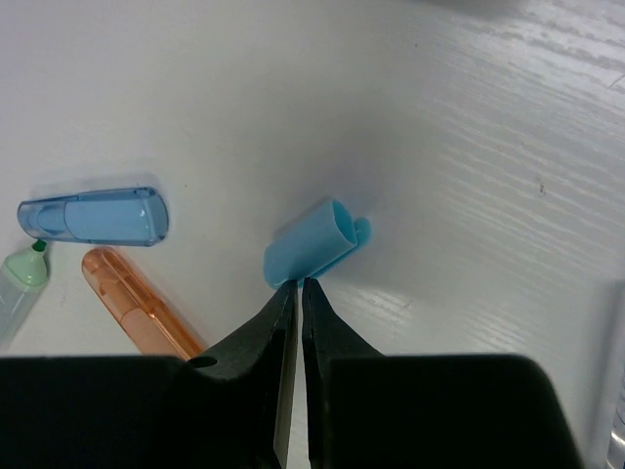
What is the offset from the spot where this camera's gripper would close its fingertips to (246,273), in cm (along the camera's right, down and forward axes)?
(-2.6, -0.2, 3.1)

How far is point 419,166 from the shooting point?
0.144m

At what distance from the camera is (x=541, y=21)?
12.0 cm

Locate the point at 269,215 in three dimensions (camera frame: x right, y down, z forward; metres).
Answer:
(-0.020, -0.009, 0.168)

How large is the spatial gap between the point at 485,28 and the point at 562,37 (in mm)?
23

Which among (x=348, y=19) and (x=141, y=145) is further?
(x=141, y=145)

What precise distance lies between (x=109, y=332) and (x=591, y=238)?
238 mm

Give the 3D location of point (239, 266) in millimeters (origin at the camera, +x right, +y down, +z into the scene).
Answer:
(-35, 14, 180)

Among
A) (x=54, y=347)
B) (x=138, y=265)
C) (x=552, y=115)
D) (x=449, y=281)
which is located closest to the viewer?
(x=552, y=115)

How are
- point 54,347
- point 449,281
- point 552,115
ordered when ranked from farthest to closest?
point 54,347 > point 449,281 > point 552,115

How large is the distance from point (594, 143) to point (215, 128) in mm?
140

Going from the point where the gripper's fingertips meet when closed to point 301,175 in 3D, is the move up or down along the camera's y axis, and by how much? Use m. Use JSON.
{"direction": "up", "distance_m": 0.044}

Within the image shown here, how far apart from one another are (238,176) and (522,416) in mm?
150

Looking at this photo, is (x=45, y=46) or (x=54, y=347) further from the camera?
(x=54, y=347)

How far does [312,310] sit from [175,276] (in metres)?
0.110

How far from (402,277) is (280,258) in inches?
2.01

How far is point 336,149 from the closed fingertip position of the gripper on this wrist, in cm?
5.5

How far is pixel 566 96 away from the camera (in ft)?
0.408

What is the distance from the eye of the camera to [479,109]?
13.3 cm

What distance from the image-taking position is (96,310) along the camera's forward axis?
217mm

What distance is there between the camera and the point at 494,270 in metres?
0.148

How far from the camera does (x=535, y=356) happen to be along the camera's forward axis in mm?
154

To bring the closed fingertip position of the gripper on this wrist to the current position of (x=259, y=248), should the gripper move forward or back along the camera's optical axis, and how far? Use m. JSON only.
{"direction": "forward", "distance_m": 0.025}

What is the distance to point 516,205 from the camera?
0.139m

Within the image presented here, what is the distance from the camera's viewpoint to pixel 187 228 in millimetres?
182

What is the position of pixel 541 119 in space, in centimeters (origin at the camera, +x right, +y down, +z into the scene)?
(7.6, -3.9, 12.8)

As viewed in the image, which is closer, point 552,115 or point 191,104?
point 552,115
